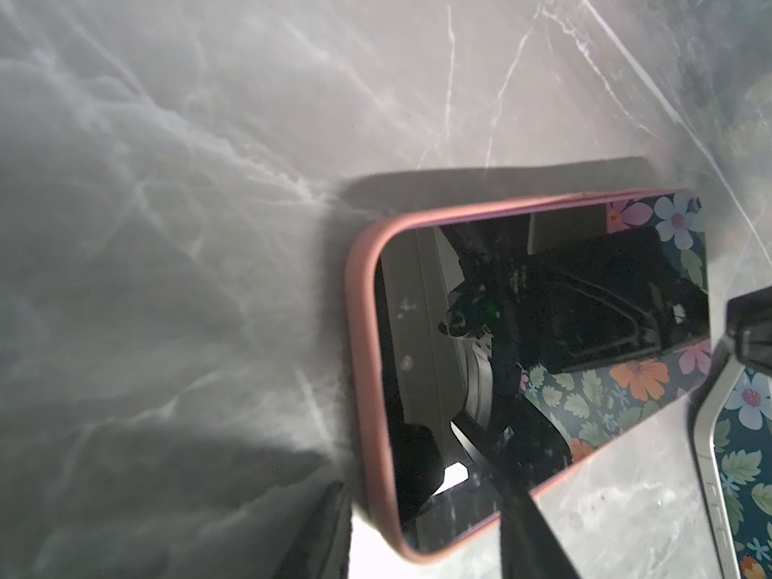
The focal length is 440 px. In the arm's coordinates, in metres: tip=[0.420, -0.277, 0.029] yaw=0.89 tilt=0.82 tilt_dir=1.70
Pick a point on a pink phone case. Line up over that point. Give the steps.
Pink phone case: at (363, 258)
Where the gripper would land: (421, 511)
Offset right in the image ≈ -0.012 m
Offset up in the image ≈ 0.050 m
Image right, in the arm's axes = (cos(yaw), sin(yaw)) = (cos(0.89), sin(0.89)) = (0.629, 0.777)
Image up, in the arm's axes = (-sin(yaw), cos(yaw)) = (-0.777, 0.629)
Move = offset right × image right + offset up × image up = -0.012 × (0.629, 0.777) + 0.050 × (-0.777, 0.629) = (-0.046, 0.022) m
Goal = tip + move = (0.420, -0.277) + (-0.046, 0.022) = (0.374, -0.255) m
Distance to move = √((-0.046)² + 0.022²) = 0.051 m
Lined up before the move (within 0.02 m)? 0.051 ≥ 0.02, so no
